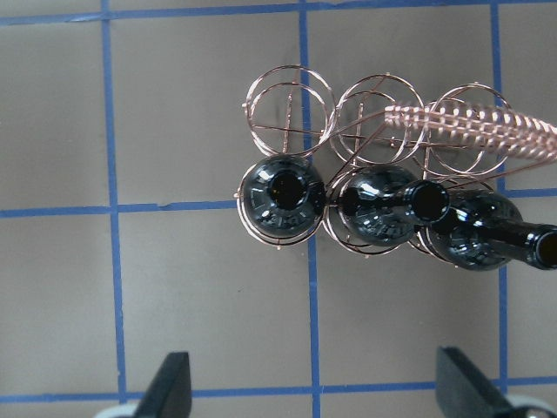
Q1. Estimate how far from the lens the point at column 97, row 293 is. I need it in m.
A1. Depth: 0.502 meters.

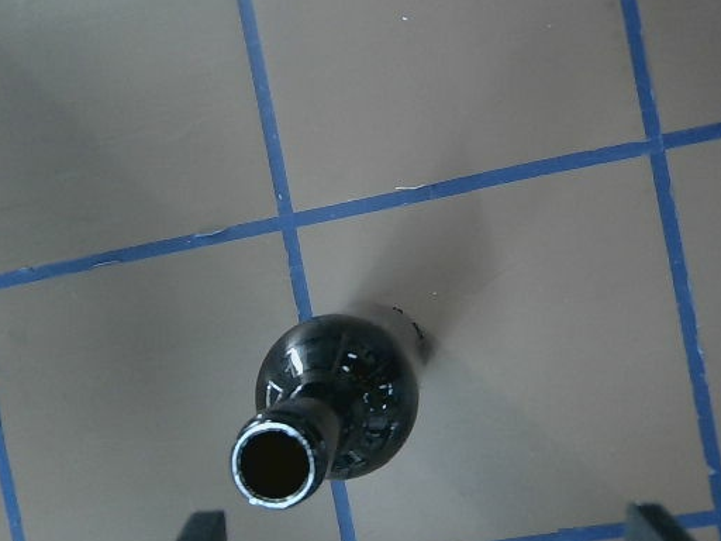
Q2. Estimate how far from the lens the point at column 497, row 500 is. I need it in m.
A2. Depth: 0.423 meters.

